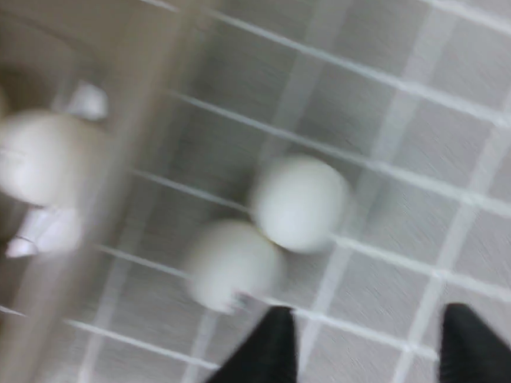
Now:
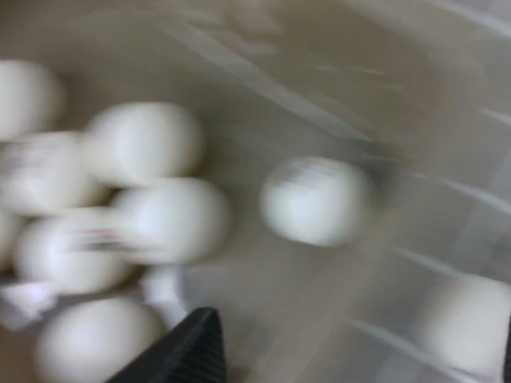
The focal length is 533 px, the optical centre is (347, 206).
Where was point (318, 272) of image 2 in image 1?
[142, 146]
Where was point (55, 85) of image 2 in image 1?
out of view
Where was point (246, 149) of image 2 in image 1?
[32, 19]
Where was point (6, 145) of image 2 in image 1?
out of view
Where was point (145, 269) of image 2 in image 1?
out of view
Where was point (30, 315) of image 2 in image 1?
out of view
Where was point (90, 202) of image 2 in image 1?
out of view
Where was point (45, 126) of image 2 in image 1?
out of view
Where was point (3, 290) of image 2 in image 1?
out of view
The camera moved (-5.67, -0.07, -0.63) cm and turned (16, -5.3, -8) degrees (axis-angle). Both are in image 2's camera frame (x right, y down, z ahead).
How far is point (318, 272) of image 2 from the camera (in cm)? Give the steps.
Same point in image 1: (142, 146)
Lens distortion: small
Corrected for the turn = (142, 146) rotated by (-16, 5.3, 8) degrees = (196, 271)
Disparity in x = 196 − 318 = -122 px
Pixels from centre = 196 − 347 = -151 px
Depth = (focal length × move right − pixels from centre × move ahead) ÷ disparity = (533 × (-5.67) − (-151) × (-0.63)) ÷ (-122) = (-3022.11 − 95.13) ÷ (-122) = -3117.24 ÷ (-122) = 25.6 cm
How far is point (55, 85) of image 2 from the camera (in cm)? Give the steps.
Same point in image 1: out of view, so can't triangulate
Depth by eye ≈ 28.7 cm
